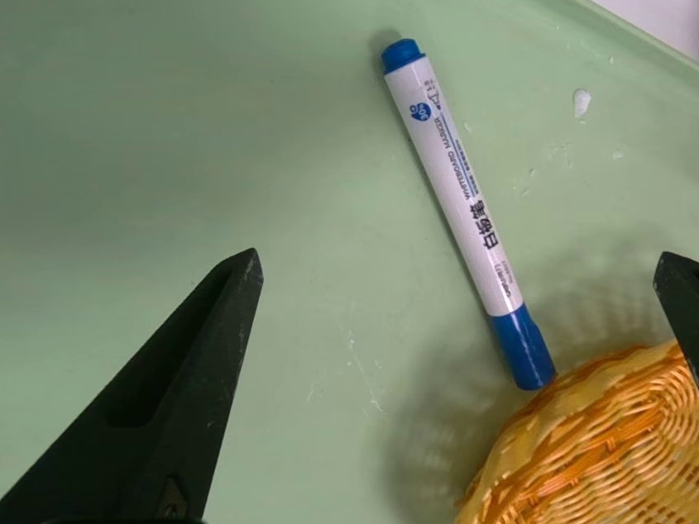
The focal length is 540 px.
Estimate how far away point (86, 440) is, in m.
0.07
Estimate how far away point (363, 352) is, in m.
0.21
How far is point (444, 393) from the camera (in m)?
0.22
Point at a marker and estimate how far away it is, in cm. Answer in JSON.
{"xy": [406, 66], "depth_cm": 17.9}
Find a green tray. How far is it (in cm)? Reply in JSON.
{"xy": [146, 126], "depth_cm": 16.7}
